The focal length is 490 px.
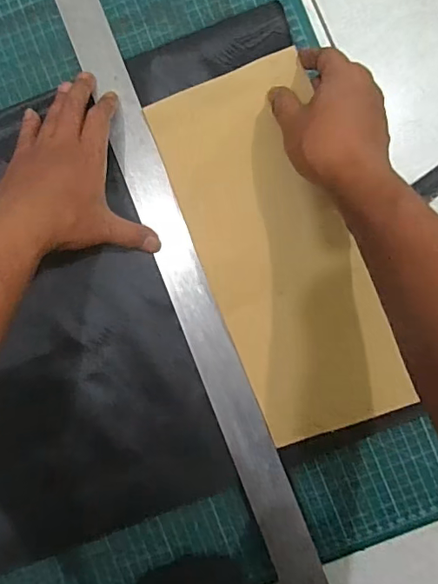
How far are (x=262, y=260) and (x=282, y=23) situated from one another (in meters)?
0.203

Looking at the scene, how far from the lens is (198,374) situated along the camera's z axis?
44.4 centimetres

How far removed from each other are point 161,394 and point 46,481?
0.126 metres

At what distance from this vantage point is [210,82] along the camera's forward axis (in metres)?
0.415

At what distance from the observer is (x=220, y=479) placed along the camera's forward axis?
44.9 centimetres

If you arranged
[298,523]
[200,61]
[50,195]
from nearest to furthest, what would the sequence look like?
[50,195] < [200,61] < [298,523]

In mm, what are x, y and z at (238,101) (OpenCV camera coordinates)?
(16, -166, 412)

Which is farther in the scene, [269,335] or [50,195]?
[269,335]

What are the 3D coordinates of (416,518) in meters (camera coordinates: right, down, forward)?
(0.169, 0.194, 0.476)

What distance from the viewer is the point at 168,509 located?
445mm

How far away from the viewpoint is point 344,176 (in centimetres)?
31.9

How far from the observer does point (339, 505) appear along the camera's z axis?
47.4cm

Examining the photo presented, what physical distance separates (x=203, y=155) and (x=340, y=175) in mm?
142

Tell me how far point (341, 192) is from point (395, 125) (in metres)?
0.169

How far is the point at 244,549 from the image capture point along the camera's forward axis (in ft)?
1.524

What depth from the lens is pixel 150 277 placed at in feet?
1.424

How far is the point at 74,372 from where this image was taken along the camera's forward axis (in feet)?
1.422

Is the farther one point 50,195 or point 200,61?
point 200,61

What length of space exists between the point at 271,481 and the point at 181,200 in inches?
10.12

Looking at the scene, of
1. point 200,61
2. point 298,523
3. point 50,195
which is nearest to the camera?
point 50,195

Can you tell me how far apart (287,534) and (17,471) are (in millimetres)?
240

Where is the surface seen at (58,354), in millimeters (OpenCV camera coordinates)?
(-142, 53, 429)

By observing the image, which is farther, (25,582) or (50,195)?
(25,582)
